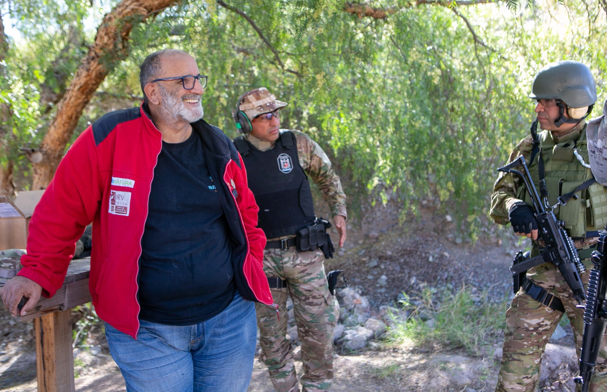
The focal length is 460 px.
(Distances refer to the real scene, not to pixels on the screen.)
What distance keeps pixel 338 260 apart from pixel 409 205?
1906 millimetres

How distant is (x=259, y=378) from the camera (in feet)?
12.3

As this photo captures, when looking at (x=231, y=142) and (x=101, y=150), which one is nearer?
(x=101, y=150)

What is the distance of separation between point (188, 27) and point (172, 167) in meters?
2.48

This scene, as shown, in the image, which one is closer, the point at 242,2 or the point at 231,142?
the point at 231,142

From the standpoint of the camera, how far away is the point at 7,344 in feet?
13.8

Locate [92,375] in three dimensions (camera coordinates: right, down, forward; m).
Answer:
(-1.76, 1.49, 3.88)

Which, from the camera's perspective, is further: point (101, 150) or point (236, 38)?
point (236, 38)

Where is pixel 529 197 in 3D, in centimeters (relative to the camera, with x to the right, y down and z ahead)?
(128, 1, 264)

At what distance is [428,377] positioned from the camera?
351cm

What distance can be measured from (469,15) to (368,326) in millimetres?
3173

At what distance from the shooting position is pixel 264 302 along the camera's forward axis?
201 cm

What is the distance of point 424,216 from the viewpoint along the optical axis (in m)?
7.11

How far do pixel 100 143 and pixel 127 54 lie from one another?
8.48 ft

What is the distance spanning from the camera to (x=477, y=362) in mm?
3689

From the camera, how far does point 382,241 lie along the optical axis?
6922 mm

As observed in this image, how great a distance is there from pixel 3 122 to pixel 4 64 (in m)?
0.76

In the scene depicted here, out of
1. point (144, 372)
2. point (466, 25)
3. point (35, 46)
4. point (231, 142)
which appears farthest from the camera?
point (35, 46)

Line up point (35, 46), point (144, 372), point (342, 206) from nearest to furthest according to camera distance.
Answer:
point (144, 372) < point (342, 206) < point (35, 46)

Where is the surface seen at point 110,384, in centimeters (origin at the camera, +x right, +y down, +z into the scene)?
(-151, 147, 364)

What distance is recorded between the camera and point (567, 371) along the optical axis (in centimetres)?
345

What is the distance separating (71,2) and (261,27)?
5.00 ft

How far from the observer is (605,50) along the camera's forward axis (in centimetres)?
340
